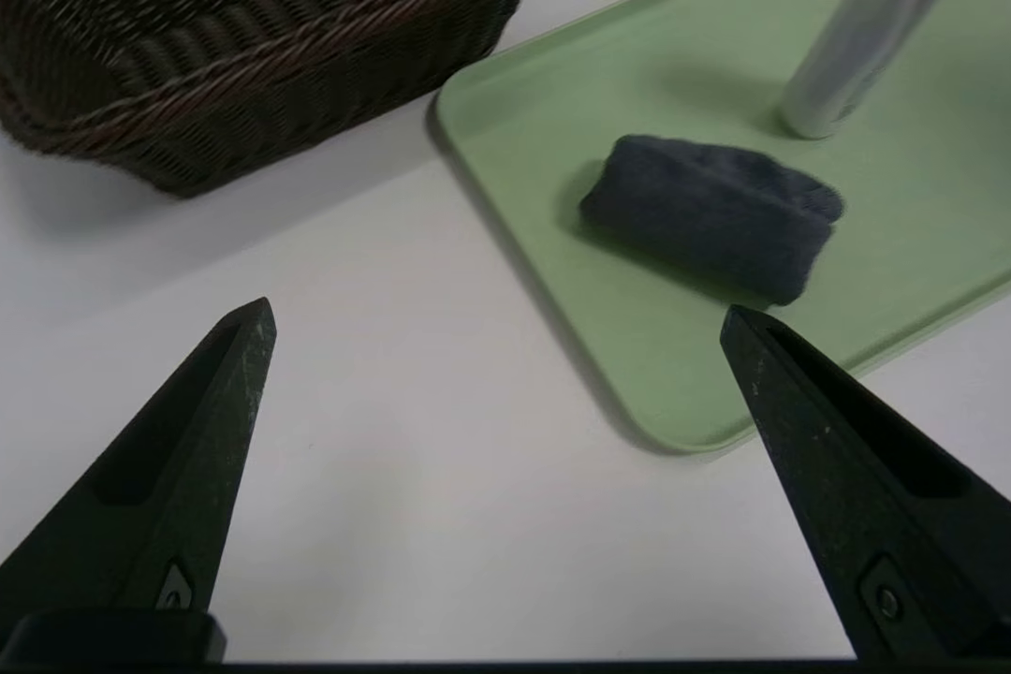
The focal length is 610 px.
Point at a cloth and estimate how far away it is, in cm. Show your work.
Pixel: (709, 212)
Opposite edges: (605, 161), (818, 255)
Apparent size = √((818 − 605)² + (255 − 161)²) = 233 px
Actual size ≈ 11.0 cm
Distance = focal length × actual size / apparent size = 610 × 11.0 / 233 = 28.8 cm
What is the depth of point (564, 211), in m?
0.349
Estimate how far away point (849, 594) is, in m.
0.085
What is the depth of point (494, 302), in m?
0.331
